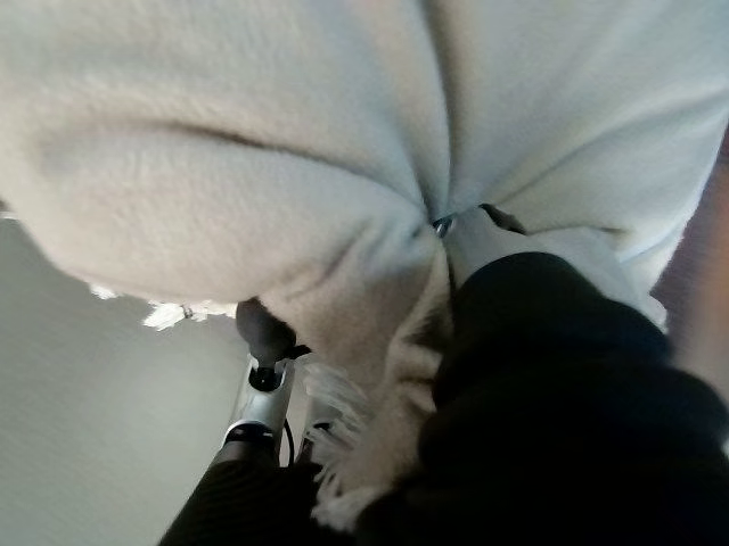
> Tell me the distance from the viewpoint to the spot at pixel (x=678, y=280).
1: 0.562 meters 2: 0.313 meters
1
